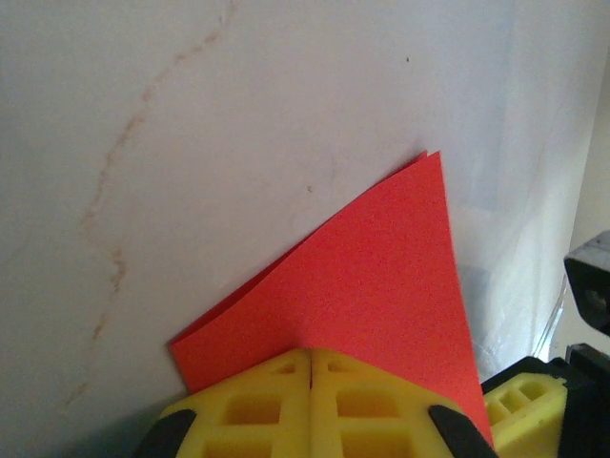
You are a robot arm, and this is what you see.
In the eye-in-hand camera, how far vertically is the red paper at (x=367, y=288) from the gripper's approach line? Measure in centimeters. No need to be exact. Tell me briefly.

Estimate: 1 centimeter up.

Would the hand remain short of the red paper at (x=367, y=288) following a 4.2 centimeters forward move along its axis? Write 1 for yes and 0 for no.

0

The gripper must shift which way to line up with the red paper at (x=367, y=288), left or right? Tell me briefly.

Right, that's it.

